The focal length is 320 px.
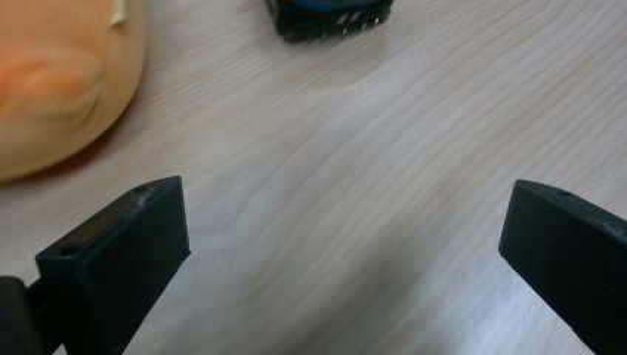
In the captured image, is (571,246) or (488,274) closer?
(571,246)

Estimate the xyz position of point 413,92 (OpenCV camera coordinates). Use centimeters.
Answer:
(5.0, -4.3, 16.2)

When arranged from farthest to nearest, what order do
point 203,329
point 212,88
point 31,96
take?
1. point 212,88
2. point 203,329
3. point 31,96

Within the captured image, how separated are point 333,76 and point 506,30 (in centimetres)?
10.2

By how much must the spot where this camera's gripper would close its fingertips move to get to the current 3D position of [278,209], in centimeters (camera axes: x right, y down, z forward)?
(-2.5, 0.6, 2.5)

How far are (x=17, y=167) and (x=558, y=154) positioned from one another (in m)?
0.22

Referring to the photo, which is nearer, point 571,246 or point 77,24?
point 571,246

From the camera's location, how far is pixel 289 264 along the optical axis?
13.0cm

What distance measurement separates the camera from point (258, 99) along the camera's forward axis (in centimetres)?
16.2

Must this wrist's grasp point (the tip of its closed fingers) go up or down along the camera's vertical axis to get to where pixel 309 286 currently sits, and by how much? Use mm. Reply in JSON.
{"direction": "down", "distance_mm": 35}

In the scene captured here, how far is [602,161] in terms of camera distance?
0.476 ft

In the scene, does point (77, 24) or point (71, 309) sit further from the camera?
point (77, 24)

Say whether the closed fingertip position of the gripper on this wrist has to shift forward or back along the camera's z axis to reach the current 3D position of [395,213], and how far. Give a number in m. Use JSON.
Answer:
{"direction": "forward", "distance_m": 0.024}

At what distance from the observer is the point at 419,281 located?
4.97 inches

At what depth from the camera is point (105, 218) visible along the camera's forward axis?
66 mm

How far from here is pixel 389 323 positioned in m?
0.12

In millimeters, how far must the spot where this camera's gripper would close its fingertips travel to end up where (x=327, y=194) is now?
28

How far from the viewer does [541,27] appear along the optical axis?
177 mm

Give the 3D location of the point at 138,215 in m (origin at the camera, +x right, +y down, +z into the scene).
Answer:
(-0.038, 0.008, 0.070)

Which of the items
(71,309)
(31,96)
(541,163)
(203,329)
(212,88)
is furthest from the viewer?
(212,88)

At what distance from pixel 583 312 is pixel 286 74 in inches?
5.83

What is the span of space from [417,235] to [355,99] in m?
0.07

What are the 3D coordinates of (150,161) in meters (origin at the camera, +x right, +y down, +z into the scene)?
(-0.076, -0.007, 0.149)

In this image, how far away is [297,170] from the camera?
0.479 feet

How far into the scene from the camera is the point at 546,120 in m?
0.15
